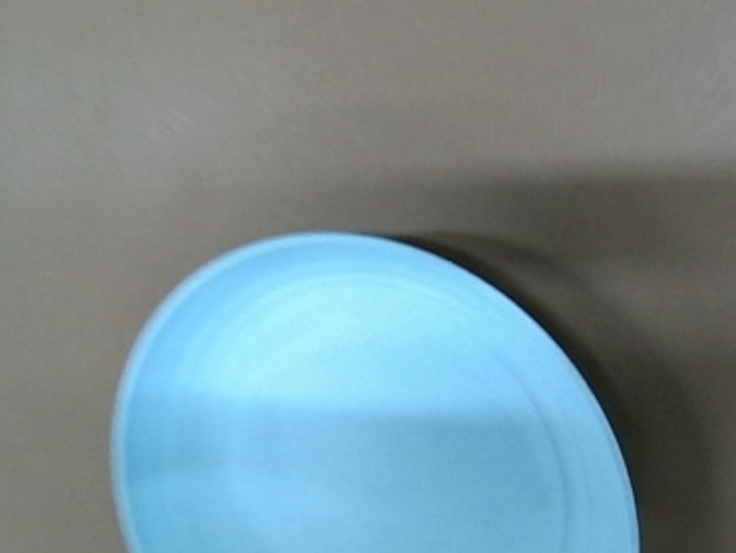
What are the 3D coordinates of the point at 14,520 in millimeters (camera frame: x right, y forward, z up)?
(-173, 389, -120)

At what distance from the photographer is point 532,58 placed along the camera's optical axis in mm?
240

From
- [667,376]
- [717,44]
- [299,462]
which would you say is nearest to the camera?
[717,44]

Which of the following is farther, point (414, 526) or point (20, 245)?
point (20, 245)

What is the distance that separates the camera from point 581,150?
23.7 cm

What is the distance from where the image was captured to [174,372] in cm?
30.4

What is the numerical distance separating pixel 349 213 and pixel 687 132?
118mm

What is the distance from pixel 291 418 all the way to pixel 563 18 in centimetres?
17.4

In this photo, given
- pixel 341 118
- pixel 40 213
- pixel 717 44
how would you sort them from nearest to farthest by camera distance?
pixel 717 44 < pixel 341 118 < pixel 40 213

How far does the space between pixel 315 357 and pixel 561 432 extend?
0.310 feet

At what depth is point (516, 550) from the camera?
0.867 feet

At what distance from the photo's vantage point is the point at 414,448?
278 millimetres

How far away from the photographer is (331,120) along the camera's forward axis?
0.907 feet

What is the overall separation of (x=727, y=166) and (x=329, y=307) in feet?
0.464

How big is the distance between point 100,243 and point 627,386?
0.224 m

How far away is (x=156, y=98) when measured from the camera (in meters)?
0.311

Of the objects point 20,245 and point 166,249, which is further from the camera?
point 20,245

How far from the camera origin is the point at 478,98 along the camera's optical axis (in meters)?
0.250

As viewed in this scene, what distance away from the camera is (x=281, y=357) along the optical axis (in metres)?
0.294

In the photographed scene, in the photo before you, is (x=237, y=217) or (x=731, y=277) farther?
(x=237, y=217)

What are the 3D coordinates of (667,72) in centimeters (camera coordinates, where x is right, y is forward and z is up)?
(8.9, 22.2, 6.0)

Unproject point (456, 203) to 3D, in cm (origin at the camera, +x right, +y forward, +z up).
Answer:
(3.0, 26.0, 2.4)

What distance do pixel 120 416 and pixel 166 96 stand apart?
127mm
